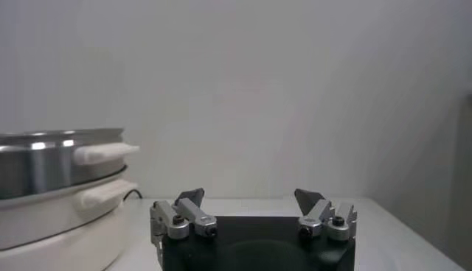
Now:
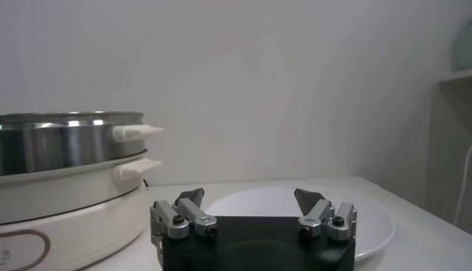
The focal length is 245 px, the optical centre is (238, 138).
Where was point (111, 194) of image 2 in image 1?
[72, 223]
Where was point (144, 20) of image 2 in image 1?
[141, 24]
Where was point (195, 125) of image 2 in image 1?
[192, 136]
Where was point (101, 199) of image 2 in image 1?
[59, 229]
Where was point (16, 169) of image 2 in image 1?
out of view
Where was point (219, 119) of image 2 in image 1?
[217, 130]
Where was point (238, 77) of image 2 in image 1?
[238, 86]
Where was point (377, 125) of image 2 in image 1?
[393, 142]
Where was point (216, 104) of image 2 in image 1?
[214, 114]
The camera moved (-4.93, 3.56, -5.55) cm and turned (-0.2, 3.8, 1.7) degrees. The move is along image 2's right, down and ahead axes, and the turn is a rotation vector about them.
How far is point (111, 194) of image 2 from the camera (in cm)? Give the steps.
Same point in image 1: (72, 223)
Lens distortion: small
With the camera's turn undone = (72, 223) rotated by (0.2, -3.8, -1.7) degrees = (50, 232)
Parallax in x = 50 - 111 = -61 px
Pixels from centre = 50 - 238 = -188 px
Depth = (focal length × move right - pixels from centre × move ahead) / parallax = (245 × (-4.93) - (-188) × (-5.55)) / (-61) = (-1207.85 - 1043.4) / (-61) = -2251.25 / (-61) = 36.9 cm
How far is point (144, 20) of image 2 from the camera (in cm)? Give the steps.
Same point in image 1: (141, 24)
Lens distortion: small
With the camera's turn undone = (141, 24) rotated by (0.2, -3.8, -1.7) degrees = (118, 23)
Parallax in x = 118 - 144 = -26 px
Pixels from centre = 118 - 238 = -120 px
Depth = (focal length × move right - pixels from centre × move ahead) / parallax = (245 × (-4.93) - (-120) × (-5.55)) / (-26) = (-1207.85 - 666) / (-26) = -1873.85 / (-26) = 72.1 cm
